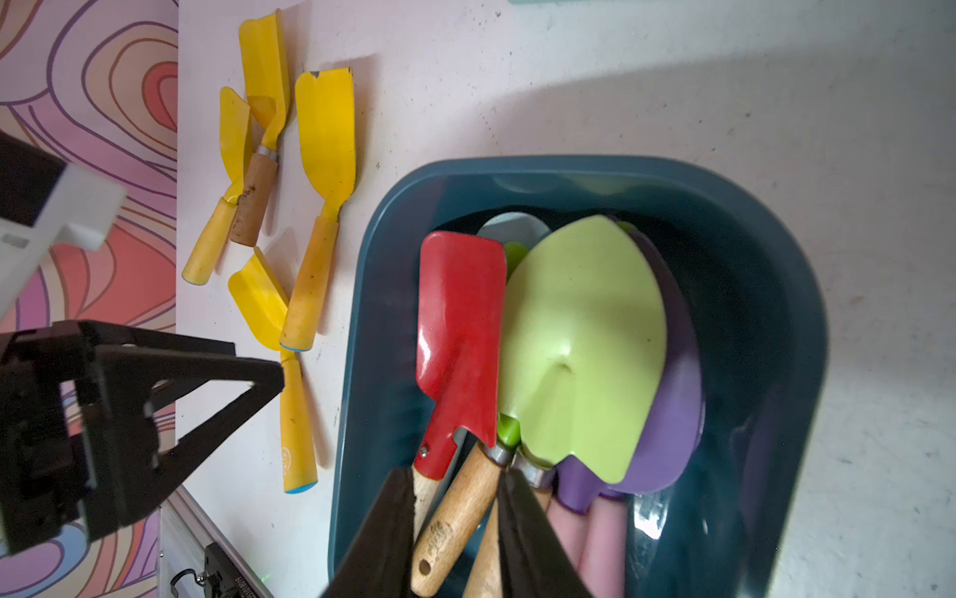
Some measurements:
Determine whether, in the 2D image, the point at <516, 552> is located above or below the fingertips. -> below
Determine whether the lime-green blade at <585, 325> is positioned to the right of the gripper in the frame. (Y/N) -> Y
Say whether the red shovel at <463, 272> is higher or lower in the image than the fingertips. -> higher
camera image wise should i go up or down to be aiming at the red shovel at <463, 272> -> up
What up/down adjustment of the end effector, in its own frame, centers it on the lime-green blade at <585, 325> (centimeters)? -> up by 2.1
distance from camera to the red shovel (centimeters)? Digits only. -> 15.9
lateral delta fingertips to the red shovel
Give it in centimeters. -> left by 0.1
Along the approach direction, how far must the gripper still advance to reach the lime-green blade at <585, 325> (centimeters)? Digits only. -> 5.1
